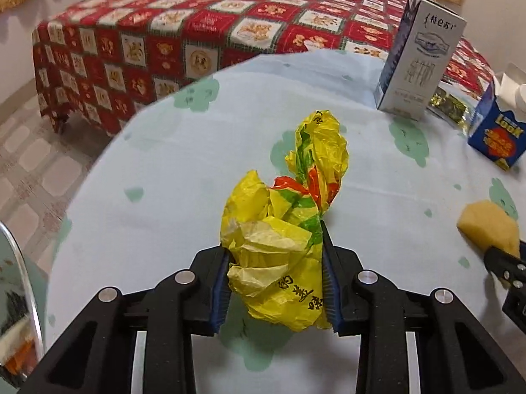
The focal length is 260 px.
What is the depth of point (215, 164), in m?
0.179
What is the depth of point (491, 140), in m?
0.226
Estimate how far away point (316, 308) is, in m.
0.087
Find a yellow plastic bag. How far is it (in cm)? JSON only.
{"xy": [271, 231], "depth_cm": 8.5}
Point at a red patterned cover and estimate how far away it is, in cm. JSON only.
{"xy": [121, 49], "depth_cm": 50.1}
